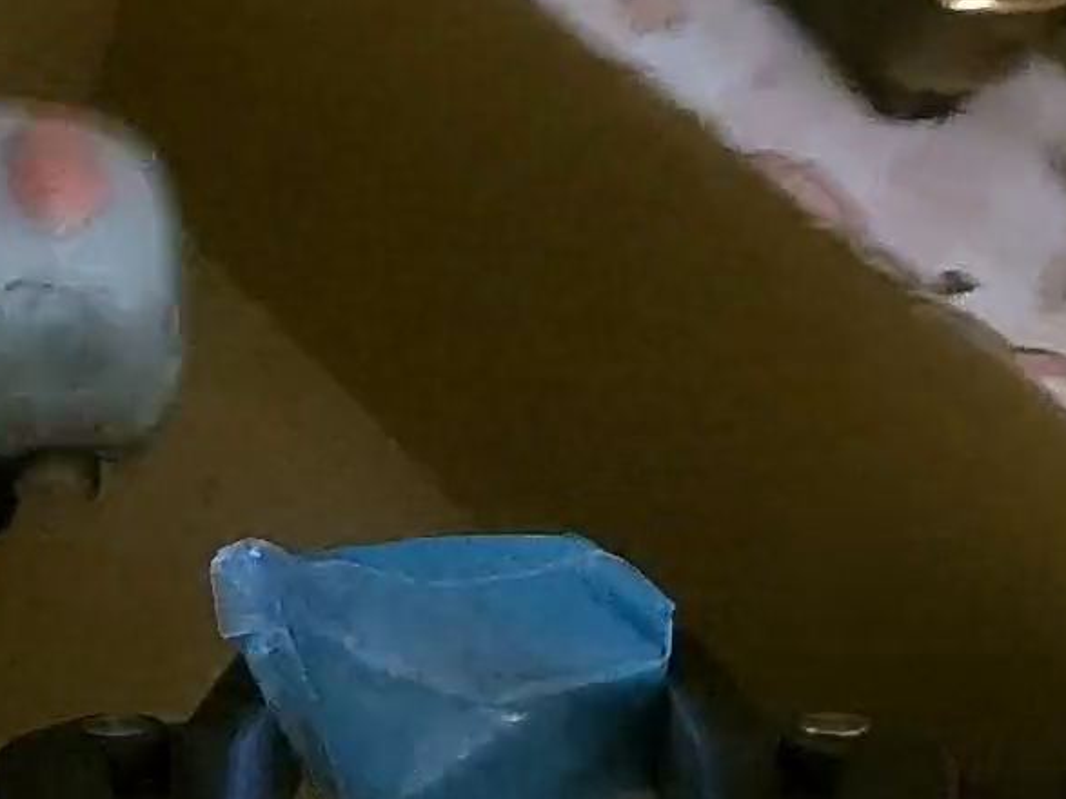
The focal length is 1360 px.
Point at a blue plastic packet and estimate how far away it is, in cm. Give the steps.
Position in the image: (447, 678)
Endpoints: (261, 694), (664, 684)
Apparent size = √((664 - 261)² + (694 - 684)²) = 403 px
Real size ≈ 3.8 cm
Distance = focal length · real size / apparent size = 1360 · 3.8 / 403 = 12.8 cm
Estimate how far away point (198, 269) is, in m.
0.284
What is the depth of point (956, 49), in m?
0.367
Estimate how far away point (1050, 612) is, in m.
0.180
